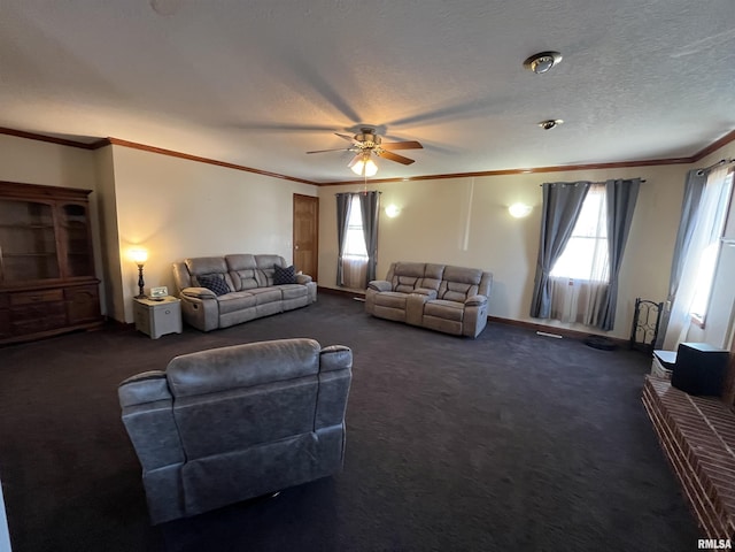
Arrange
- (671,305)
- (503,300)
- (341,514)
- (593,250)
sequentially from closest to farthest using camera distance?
1. (341,514)
2. (671,305)
3. (593,250)
4. (503,300)

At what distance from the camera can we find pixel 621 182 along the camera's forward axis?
4.13m

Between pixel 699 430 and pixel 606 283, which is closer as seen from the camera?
pixel 699 430

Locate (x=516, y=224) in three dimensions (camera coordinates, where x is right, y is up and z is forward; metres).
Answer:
(2.42, 0.83, 5.02)

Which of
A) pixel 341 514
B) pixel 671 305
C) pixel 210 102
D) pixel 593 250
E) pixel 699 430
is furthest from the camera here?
pixel 593 250

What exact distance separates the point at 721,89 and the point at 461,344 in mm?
3278

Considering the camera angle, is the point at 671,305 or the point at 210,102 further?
the point at 671,305

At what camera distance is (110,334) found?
4.08 meters

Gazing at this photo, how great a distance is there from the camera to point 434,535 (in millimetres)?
1561

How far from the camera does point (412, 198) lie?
19.7ft

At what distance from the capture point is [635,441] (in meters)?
2.32

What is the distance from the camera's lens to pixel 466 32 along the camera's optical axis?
1596mm

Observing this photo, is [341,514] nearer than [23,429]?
Yes

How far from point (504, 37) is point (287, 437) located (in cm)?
238

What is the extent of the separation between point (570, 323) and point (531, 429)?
3017mm

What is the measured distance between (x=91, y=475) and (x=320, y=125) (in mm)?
3155

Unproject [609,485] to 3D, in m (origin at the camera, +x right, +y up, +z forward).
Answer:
(1.49, -1.29, 1.90)

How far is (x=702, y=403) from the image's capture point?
2.33 m

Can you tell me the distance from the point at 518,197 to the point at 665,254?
2015 millimetres

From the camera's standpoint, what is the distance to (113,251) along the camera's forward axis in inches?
169

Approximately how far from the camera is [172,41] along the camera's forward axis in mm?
1750

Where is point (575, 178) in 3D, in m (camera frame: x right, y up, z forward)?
(3.05, 1.42, 4.50)

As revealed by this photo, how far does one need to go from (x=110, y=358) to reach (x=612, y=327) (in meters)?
6.42
